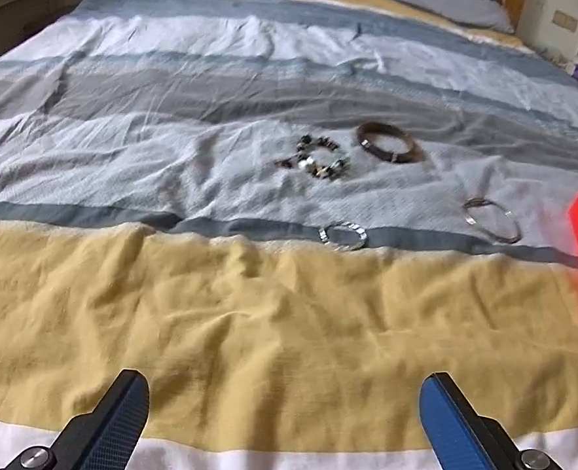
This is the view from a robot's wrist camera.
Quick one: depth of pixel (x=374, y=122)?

0.497 m

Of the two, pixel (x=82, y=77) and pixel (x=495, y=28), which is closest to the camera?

pixel (x=82, y=77)

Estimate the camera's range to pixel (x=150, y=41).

0.712 m

